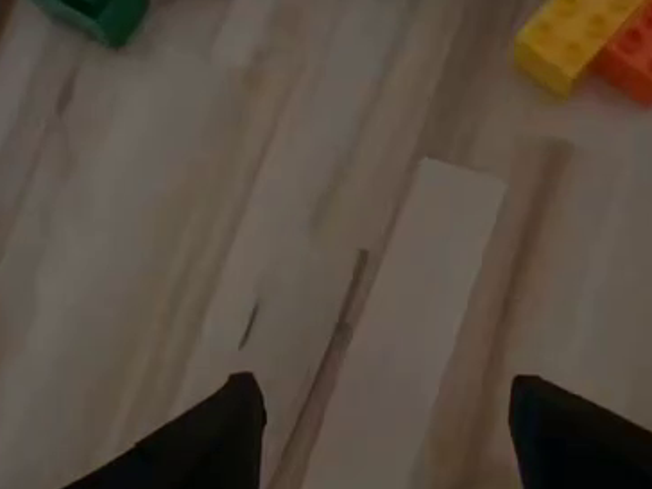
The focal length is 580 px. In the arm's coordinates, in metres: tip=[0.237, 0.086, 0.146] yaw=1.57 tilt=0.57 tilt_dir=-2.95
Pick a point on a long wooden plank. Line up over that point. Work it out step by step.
Long wooden plank: at (396, 362)
Spot straight below the gripper: (409, 419)
Error right in the image ≈ -0.005 m
Error up in the image ≈ 0.025 m
Image right, in the arm's axes = (cos(yaw), sin(yaw)) = (cos(1.57), sin(1.57)) = (0.001, 1.000)
Image up, in the arm's axes = (-sin(yaw), cos(yaw)) = (-1.000, 0.001)
Move = error right × image right + error up × image up = -0.005 × (0.001, 1.000) + 0.025 × (-1.000, 0.001) = (-0.025, -0.005) m
Target = tip + move = (0.237, 0.086) + (-0.025, -0.005) = (0.212, 0.081) m
Distance to move = √((-0.025)² + (-0.005)²) = 0.025 m
Lined up before moving (within 0.02 m)? 0.025 ≥ 0.02, so no
